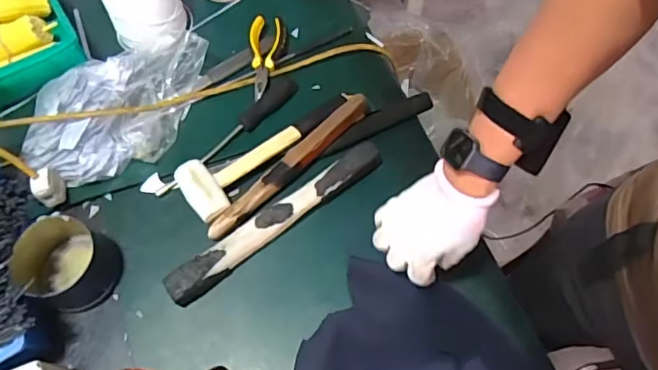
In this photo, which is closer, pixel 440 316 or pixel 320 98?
pixel 440 316

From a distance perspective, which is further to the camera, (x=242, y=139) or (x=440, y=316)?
(x=242, y=139)

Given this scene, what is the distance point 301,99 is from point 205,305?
331 millimetres

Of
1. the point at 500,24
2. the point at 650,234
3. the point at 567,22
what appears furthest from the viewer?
the point at 500,24

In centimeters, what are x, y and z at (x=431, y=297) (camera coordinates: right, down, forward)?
(12.3, 13.5, 62.3)

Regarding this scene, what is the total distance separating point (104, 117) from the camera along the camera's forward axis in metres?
0.715

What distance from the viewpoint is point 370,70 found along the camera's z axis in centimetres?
80.5

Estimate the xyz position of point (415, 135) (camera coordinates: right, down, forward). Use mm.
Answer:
(124, -71, 745)

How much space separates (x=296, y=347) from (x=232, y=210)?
0.190 metres

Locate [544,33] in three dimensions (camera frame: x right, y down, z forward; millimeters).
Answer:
(178, -125, 429)

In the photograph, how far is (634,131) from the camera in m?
1.712

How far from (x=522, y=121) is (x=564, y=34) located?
84 mm

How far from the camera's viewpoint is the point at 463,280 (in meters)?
0.648

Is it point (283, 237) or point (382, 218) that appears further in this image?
point (283, 237)

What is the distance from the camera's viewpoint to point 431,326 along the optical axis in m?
0.612

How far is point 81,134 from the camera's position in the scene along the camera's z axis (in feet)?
2.293

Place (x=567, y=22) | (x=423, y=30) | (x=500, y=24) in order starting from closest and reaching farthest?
(x=567, y=22) → (x=423, y=30) → (x=500, y=24)

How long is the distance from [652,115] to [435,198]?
1.498 meters

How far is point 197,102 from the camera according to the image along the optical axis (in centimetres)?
77.6

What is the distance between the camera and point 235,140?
0.738 meters

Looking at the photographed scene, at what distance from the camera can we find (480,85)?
3.778 feet

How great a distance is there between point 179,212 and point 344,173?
22.8 centimetres

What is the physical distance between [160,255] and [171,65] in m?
0.272
